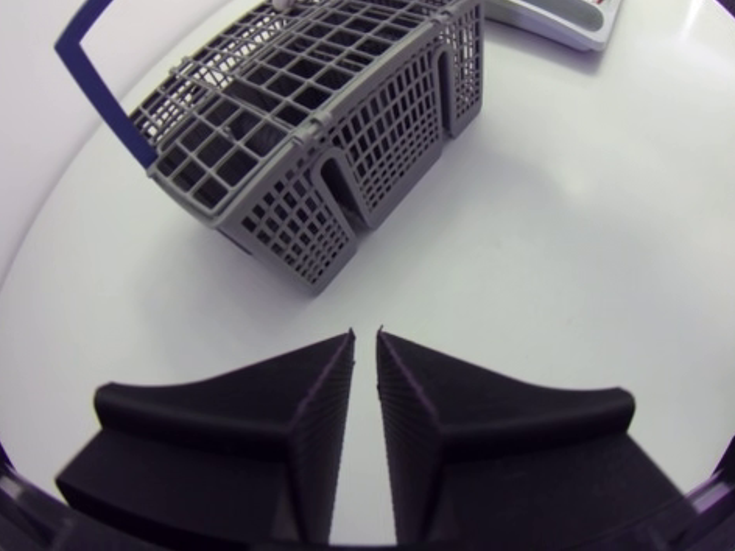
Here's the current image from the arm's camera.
[INFO] the basket seen at (324,136) distance to camera: 15 centimeters
[INFO] foreground pick, the point at (477,13) vs the point at (617,189): the point at (477,13)
[INFO] depth reading for the point at (313,291): 23 centimeters
